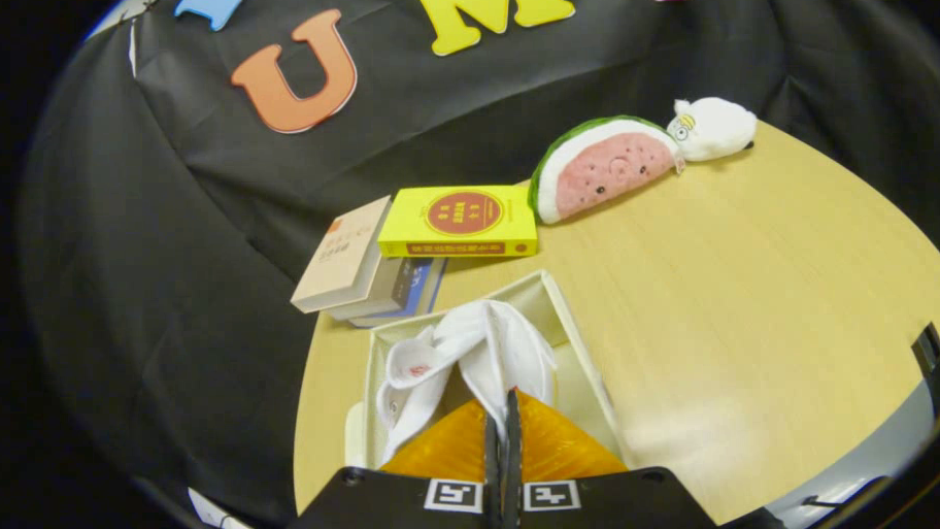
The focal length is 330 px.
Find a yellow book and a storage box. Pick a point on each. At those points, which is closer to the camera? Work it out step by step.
Yellow book: pixel (447, 221), depth ≈ 55.8 cm
Storage box: pixel (534, 295), depth ≈ 30.2 cm
Comparison: 30.2 < 55.8
Closer: storage box
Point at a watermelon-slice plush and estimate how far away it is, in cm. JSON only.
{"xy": [616, 151], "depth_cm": 52.7}
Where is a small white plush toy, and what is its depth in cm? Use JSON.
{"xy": [713, 125], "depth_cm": 51.4}
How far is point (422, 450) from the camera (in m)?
0.089
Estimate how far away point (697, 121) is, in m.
0.537
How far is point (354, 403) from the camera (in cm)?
43.1
